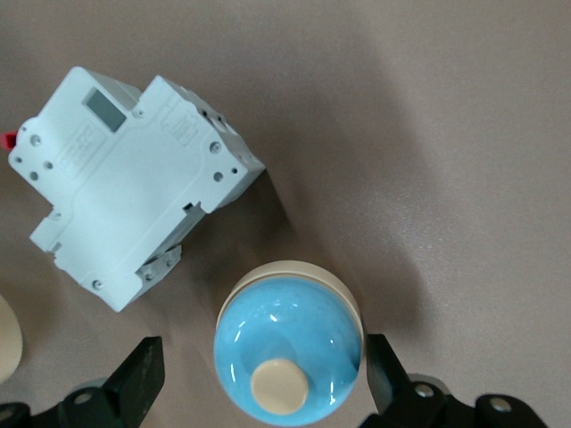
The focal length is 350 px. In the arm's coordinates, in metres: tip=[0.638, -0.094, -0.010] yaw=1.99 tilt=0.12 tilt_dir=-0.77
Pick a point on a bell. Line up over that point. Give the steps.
Bell: at (289, 353)
Where the gripper would land: (264, 341)
Gap right in the image ~ 0.016 m
Gap up in the image ~ 0.019 m (as if seen from straight overhead; perspective puts the point's pixel below the landing spot)
Image right, in the arm's axes = (cos(yaw), sin(yaw)) = (cos(1.99), sin(1.99)) = (-0.407, 0.913)
Image up, in the arm's axes = (-sin(yaw), cos(yaw)) = (-0.913, -0.407)
Move = gap right * image right + gap up * image up = 0.016 * (-0.407, 0.913) + 0.019 * (-0.913, -0.407) = (-0.024, 0.007) m
Goal = tip + move = (0.638, -0.094) + (-0.024, 0.007) = (0.614, -0.087) m
Distance to move = sqrt((-0.024)**2 + 0.007**2) = 0.025 m
Lined up before the move (within 0.02 m)? 0.025 >= 0.02, so no
